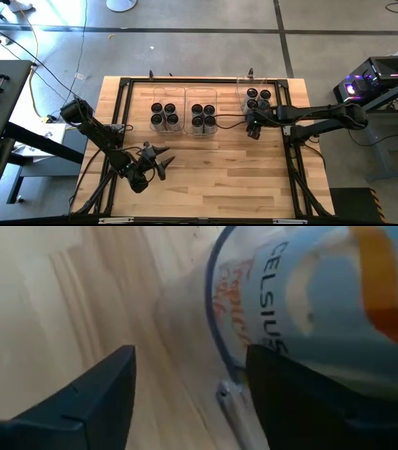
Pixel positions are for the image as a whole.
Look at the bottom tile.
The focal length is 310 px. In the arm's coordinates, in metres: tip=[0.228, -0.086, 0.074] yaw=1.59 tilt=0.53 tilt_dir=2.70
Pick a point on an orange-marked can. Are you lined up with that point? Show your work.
Orange-marked can: pixel (333, 294)
Spot straight below the gripper: (148, 349)
Error right in the image ≈ 0.023 m
Error up in the image ≈ 0.018 m
Image right, in the arm's axes = (cos(yaw), sin(yaw)) = (cos(1.59), sin(1.59)) = (-0.019, 1.000)
Image up, in the arm's axes = (-sin(yaw), cos(yaw)) = (-1.000, -0.019)
Move = error right × image right + error up × image up = 0.023 × (-0.019, 1.000) + 0.018 × (-1.000, -0.019) = (-0.018, 0.023) m
Goal = tip + move = (0.228, -0.086) + (-0.018, 0.023) = (0.210, -0.063) m
Length of the move = √((-0.018)² + 0.023²) = 0.029 m
Lined up (within 0.02 m)? 0.029 ≥ 0.02, so no
